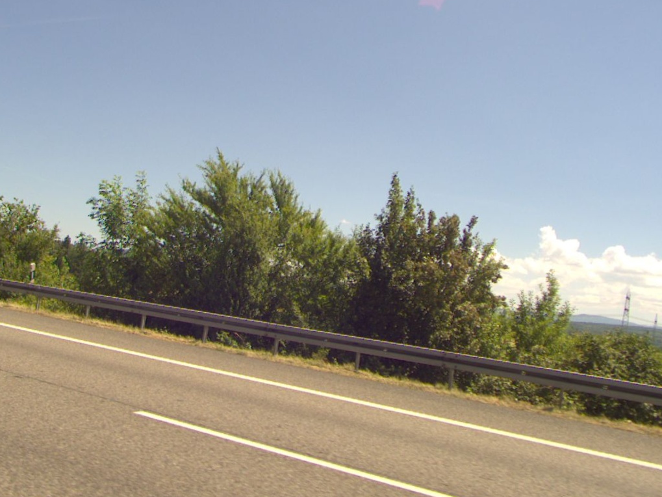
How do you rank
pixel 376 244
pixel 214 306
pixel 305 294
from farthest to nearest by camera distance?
pixel 305 294
pixel 214 306
pixel 376 244

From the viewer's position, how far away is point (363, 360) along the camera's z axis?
16.0 meters

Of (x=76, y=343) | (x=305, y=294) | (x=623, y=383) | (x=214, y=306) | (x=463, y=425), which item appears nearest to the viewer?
(x=463, y=425)

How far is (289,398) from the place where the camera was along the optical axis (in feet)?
30.3

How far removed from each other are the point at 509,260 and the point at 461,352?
3334 mm

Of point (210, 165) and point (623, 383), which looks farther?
point (210, 165)

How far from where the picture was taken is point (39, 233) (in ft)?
76.2

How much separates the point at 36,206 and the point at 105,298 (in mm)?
8178

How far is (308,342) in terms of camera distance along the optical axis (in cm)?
1399

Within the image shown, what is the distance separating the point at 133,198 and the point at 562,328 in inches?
525

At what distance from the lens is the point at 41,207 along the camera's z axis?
25074mm

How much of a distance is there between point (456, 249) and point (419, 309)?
1661mm

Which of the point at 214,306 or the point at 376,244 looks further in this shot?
the point at 214,306

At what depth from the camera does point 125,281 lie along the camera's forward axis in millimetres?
19017

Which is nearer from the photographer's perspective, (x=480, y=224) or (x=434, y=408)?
(x=434, y=408)

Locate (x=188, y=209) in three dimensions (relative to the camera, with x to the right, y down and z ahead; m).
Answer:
(-4.22, -1.12, 18.66)

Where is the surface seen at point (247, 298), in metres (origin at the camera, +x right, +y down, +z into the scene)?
(-2.39, 1.36, 18.06)

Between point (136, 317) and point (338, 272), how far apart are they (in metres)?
6.58

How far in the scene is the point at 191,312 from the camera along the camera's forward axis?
1842 cm

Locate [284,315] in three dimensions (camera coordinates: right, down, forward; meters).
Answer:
(-1.36, 1.88, 18.47)

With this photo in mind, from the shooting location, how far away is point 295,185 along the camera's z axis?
64.0ft

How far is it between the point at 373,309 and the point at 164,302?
6510 millimetres

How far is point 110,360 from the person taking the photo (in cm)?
1031
